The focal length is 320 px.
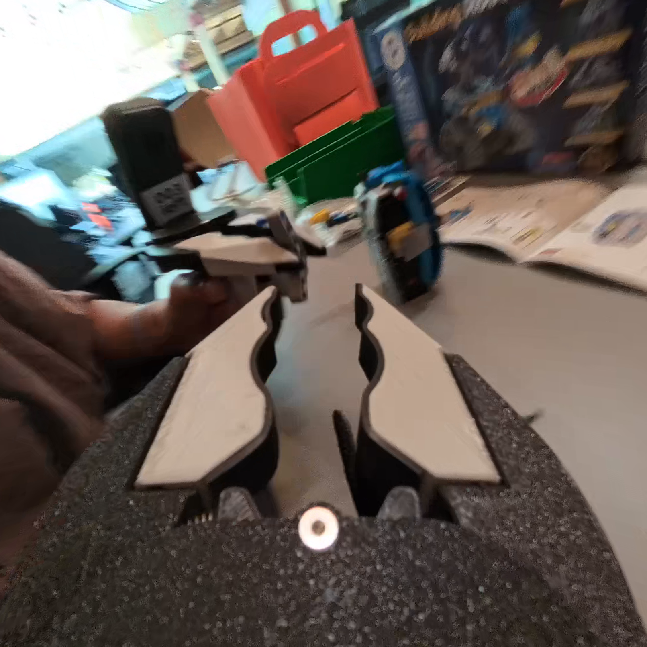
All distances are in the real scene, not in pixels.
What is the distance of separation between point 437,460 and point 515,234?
328 millimetres

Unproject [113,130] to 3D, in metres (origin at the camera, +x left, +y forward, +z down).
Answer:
(0.138, 0.212, -0.127)

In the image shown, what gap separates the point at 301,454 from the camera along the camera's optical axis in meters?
0.242

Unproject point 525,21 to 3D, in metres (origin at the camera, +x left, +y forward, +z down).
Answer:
(-0.206, 0.329, -0.309)

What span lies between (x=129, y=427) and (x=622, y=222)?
1.243ft

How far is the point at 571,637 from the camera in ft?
0.135

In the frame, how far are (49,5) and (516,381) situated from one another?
6.958 m

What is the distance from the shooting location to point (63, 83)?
4.570m

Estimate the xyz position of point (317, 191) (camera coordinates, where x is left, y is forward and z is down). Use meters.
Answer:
(0.011, 0.565, -0.231)

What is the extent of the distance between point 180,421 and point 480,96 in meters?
0.519

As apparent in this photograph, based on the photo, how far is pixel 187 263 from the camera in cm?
19.7

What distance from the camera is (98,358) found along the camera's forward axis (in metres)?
0.364

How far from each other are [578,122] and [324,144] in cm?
51.3

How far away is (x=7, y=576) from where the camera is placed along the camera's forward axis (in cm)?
18.5

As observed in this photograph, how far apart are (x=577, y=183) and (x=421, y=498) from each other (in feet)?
1.376

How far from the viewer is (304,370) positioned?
312mm

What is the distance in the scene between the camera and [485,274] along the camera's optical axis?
1.037 feet

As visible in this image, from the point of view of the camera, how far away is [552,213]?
0.326 m
